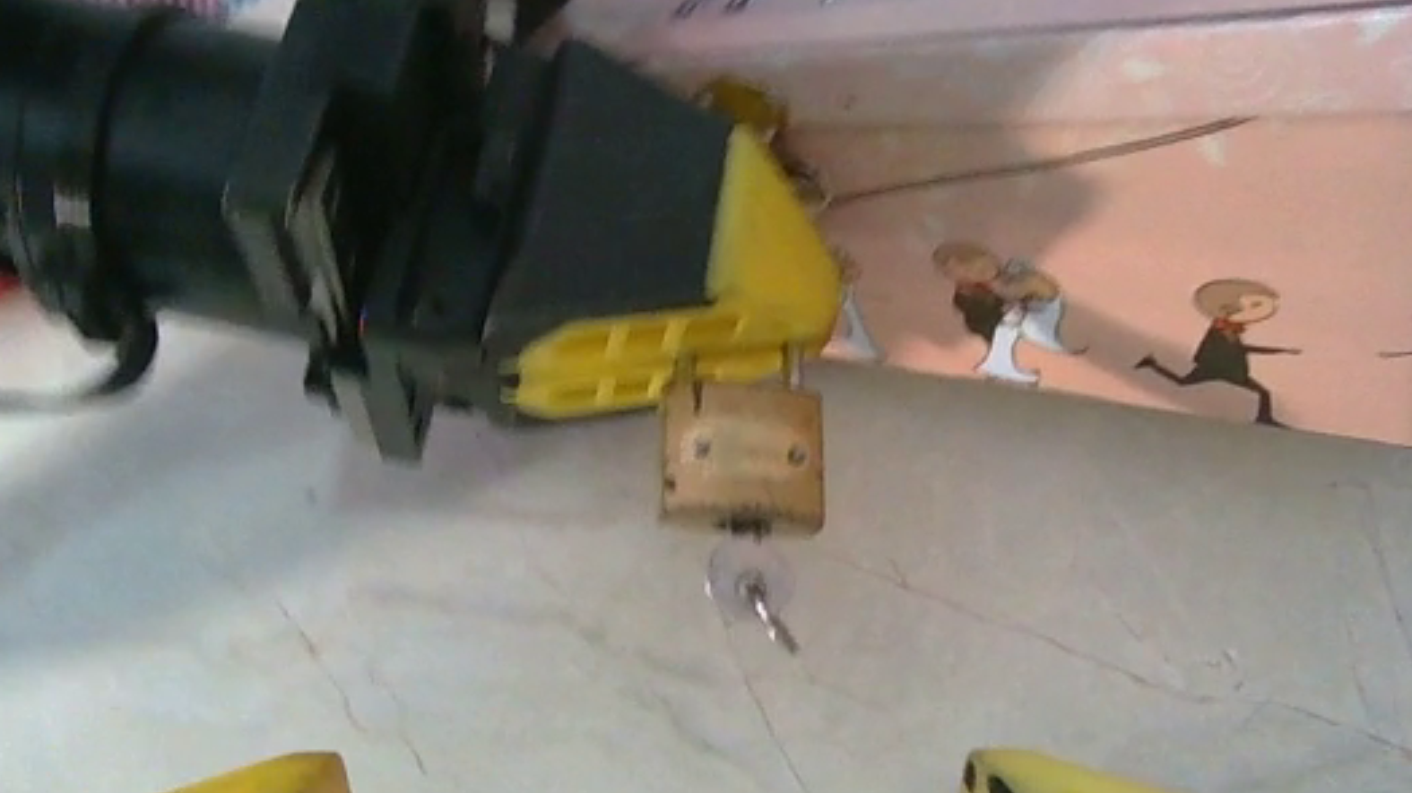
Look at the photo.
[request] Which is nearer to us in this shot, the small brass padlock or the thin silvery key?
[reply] the small brass padlock
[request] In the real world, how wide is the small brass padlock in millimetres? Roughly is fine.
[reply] approx. 30 mm
